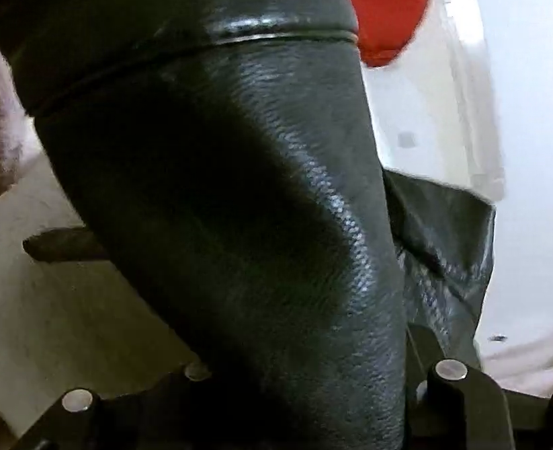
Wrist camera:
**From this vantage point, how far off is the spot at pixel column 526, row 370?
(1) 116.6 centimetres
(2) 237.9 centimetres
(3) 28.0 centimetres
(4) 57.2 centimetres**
1

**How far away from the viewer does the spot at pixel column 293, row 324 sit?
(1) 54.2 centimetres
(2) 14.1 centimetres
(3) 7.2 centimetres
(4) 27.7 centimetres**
3

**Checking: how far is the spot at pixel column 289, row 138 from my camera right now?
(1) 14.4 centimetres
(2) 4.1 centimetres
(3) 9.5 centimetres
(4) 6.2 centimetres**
4

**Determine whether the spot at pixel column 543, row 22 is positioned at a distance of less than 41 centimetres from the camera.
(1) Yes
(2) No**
2

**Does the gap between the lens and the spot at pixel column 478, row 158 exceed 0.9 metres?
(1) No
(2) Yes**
2

